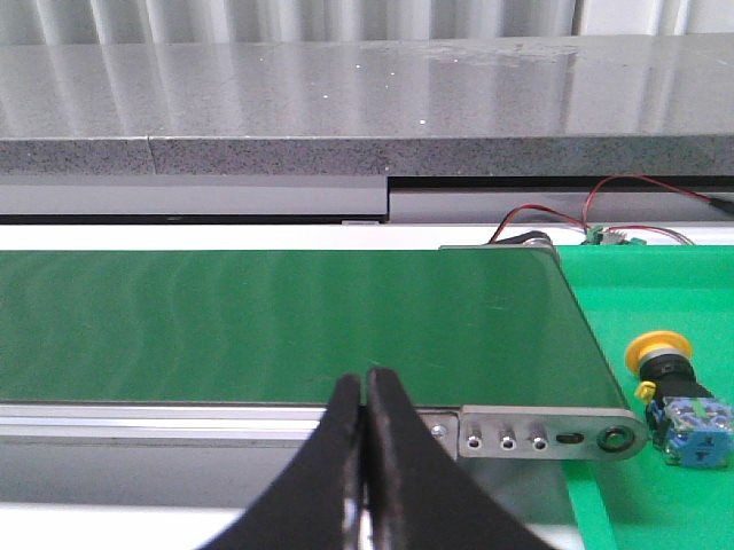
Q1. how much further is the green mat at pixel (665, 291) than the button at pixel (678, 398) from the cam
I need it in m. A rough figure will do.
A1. 0.14m

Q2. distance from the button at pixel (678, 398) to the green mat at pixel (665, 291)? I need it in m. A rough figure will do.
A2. 0.16m

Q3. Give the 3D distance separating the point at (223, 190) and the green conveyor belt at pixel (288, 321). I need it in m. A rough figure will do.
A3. 0.30m

